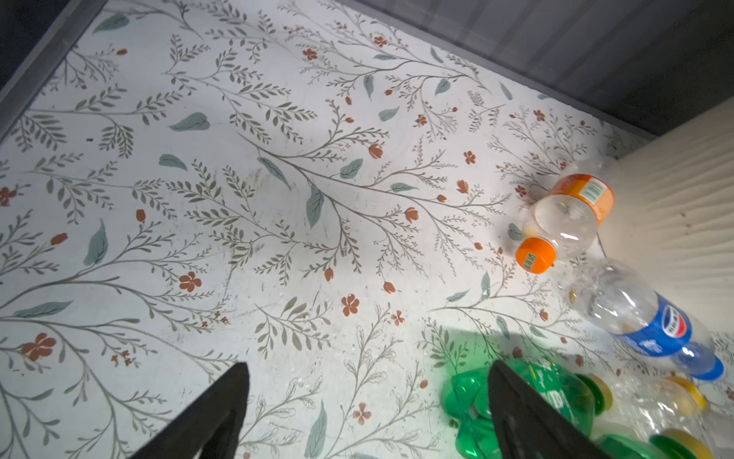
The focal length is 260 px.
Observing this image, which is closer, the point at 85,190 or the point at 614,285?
the point at 85,190

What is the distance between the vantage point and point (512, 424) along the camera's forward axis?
0.080 m

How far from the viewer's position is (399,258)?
25.0 centimetres

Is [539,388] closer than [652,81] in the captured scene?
Yes

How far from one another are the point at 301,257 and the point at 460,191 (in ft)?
0.608

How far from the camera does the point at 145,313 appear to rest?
18.8 centimetres

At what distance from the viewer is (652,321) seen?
236 millimetres

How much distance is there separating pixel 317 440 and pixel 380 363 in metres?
0.069

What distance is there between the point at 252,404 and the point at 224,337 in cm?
5.0

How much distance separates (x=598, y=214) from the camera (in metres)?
0.252

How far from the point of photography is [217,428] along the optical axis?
7.5 centimetres

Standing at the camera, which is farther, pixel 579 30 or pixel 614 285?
pixel 579 30

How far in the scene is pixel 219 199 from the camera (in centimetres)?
22.2

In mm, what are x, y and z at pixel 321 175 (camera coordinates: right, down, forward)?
(-45, -49, 252)

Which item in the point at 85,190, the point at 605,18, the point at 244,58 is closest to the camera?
the point at 85,190

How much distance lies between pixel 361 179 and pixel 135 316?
0.208m

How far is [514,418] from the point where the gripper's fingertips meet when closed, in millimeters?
48

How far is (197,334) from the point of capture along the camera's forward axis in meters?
0.193

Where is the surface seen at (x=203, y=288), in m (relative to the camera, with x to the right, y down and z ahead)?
(-0.129, 0.043, 0.202)

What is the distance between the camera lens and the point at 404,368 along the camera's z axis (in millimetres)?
224

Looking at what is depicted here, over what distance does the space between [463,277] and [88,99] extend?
1.205ft

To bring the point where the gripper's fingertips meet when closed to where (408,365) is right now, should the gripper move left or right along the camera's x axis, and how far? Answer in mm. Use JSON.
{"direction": "right", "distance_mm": 36}

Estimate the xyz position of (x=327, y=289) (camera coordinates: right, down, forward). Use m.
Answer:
(-0.035, 0.049, 0.225)

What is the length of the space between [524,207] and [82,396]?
419 mm

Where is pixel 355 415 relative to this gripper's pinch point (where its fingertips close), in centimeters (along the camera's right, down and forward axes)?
(-0.9, 8.8, 11.1)

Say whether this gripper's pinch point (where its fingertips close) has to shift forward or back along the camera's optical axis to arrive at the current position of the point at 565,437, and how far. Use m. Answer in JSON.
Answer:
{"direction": "back", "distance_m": 0.032}

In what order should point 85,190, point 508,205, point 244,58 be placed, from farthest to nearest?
1. point 508,205
2. point 244,58
3. point 85,190
